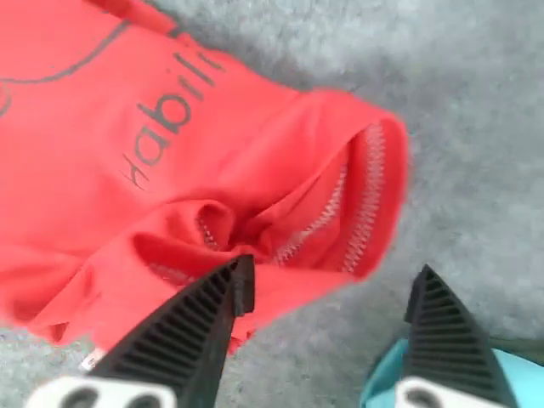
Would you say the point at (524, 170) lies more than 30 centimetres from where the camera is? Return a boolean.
false
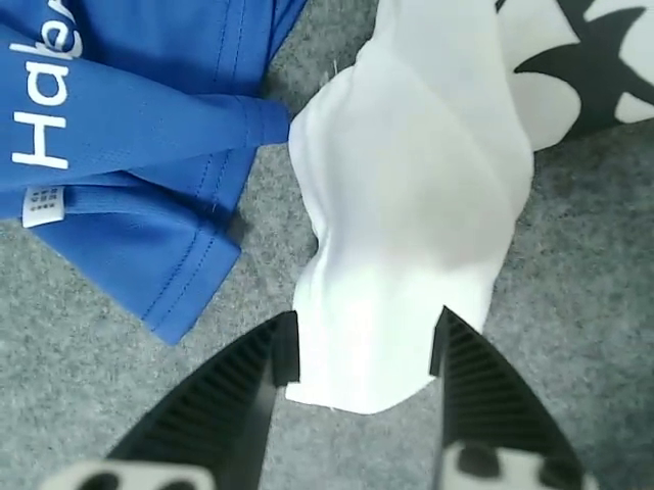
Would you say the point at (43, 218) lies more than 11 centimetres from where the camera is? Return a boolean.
true
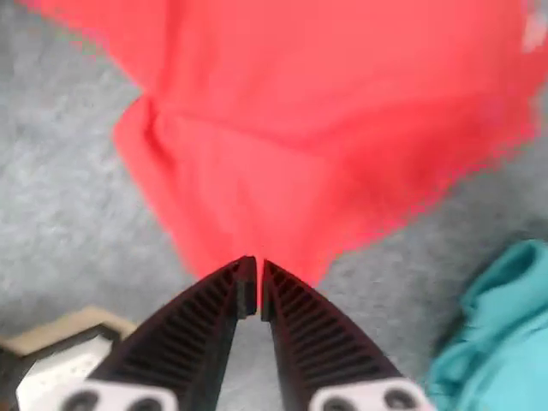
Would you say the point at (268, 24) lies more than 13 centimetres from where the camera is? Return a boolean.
true
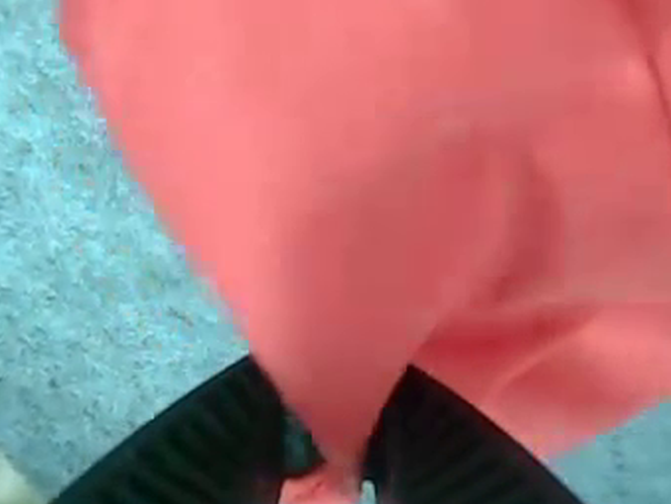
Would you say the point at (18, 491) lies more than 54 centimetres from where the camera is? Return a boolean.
false
